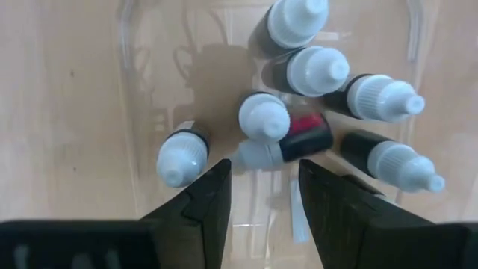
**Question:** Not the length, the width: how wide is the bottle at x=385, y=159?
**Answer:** 1.6cm.

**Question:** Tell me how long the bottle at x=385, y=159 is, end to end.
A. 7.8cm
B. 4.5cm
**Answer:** B

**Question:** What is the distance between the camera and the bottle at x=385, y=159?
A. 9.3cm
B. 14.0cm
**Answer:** A

